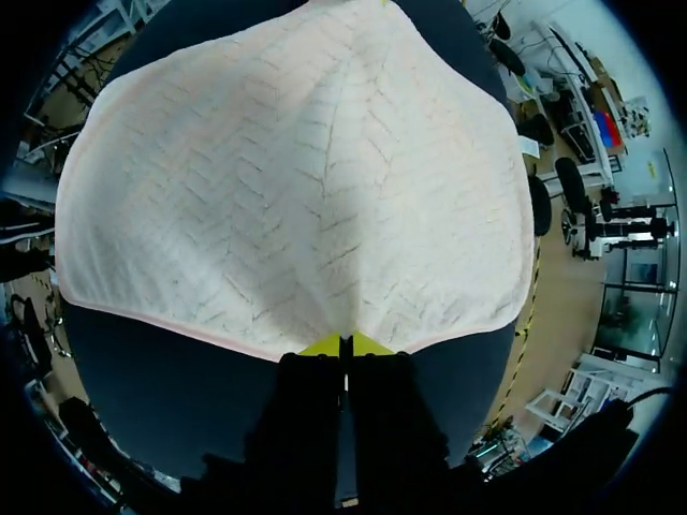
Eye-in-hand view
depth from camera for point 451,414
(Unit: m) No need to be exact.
0.23 m
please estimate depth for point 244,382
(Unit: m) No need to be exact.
0.18 m
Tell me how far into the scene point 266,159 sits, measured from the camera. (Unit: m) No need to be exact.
0.15 m
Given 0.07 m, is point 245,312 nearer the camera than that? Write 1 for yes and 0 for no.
0
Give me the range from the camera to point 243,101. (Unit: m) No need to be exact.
0.14 m
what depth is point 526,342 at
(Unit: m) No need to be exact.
1.24 m
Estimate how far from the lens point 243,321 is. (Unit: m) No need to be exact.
0.15 m
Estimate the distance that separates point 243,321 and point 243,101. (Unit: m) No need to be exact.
0.18 m
